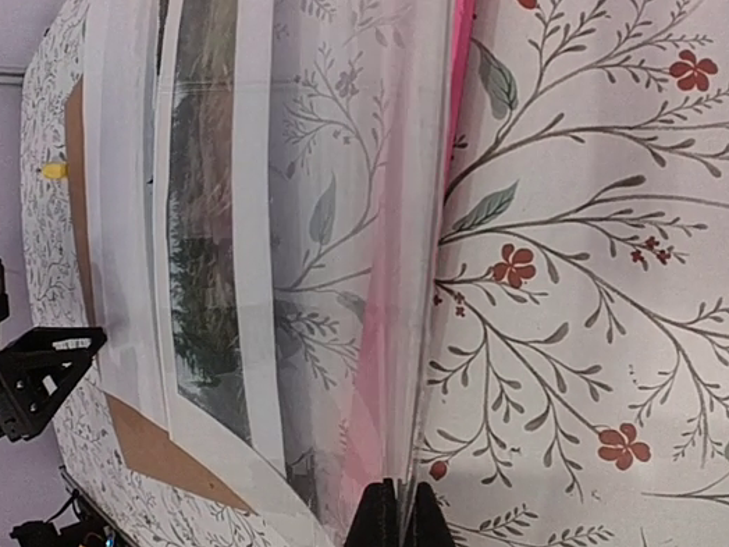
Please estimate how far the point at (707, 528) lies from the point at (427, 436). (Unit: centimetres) Around 12.0 centimetres
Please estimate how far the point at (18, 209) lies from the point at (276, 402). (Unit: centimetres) Around 76.0 centimetres
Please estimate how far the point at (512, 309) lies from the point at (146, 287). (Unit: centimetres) Around 27.6 centimetres
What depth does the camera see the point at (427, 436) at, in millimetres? Around 192 millimetres
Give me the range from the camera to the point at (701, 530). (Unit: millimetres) Around 121 millimetres
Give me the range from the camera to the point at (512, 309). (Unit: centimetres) Around 16.2 centimetres
